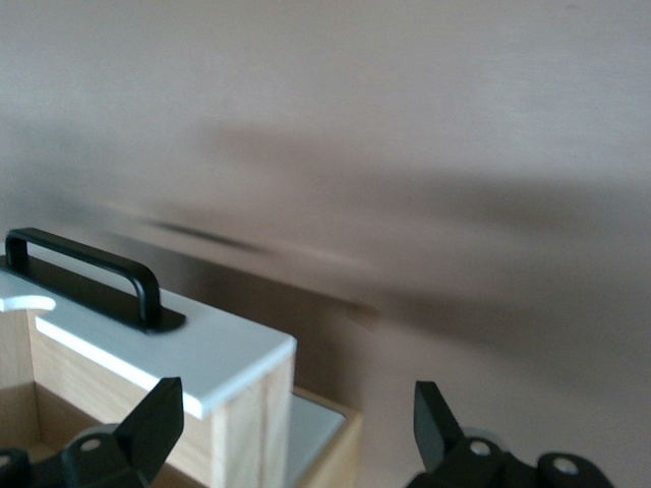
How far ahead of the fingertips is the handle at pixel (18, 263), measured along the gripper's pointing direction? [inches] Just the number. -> 5.6
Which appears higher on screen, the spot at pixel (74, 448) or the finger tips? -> the finger tips
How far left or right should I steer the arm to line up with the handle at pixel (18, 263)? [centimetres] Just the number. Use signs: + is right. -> -22.6
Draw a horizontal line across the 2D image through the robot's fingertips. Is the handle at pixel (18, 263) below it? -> no
